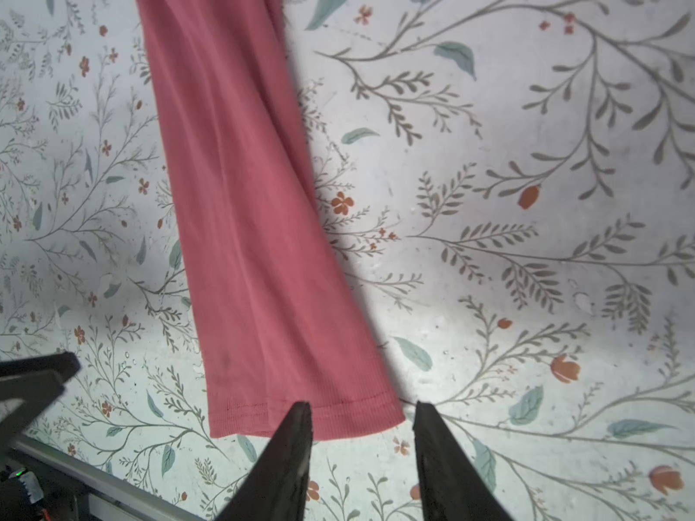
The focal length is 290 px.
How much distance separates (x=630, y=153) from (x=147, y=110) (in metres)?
0.329

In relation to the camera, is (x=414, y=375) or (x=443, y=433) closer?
(x=443, y=433)

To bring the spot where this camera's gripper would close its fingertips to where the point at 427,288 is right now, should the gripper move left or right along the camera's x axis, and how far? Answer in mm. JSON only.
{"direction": "right", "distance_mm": 41}

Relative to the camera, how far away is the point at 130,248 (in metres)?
0.275

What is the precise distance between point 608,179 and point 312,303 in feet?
0.534

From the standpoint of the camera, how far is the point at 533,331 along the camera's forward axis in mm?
141

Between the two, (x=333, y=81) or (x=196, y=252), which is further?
(x=196, y=252)

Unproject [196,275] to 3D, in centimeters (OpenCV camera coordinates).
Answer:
(-11.7, 1.1, 23.4)

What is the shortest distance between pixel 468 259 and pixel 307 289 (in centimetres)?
9.7

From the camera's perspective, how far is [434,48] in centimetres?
15.1

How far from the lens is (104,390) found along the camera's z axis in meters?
0.310

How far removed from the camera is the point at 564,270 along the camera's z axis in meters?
0.133

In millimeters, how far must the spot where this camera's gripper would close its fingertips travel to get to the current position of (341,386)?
88

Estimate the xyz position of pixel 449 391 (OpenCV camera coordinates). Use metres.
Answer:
(0.057, 0.068, 0.161)

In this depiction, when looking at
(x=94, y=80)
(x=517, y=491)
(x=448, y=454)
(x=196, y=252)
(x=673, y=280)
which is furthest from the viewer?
(x=94, y=80)

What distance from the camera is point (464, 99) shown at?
0.146 metres

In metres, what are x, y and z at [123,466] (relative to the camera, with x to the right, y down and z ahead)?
(-0.219, 0.189, 0.304)

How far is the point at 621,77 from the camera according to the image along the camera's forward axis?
11.8cm

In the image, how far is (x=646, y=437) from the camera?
125 mm

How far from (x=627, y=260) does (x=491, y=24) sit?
123 mm

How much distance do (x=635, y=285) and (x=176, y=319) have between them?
0.304 metres

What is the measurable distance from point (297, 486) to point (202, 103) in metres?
0.234

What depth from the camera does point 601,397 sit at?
131 millimetres

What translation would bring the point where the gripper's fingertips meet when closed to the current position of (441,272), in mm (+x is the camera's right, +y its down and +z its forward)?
(48, -42, 63)

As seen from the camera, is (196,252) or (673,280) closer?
(673,280)

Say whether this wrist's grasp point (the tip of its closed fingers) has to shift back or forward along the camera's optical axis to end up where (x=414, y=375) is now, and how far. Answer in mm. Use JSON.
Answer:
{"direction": "forward", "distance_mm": 74}

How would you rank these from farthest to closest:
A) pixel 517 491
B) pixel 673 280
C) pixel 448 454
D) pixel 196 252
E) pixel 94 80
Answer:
pixel 94 80 > pixel 196 252 > pixel 517 491 > pixel 673 280 > pixel 448 454
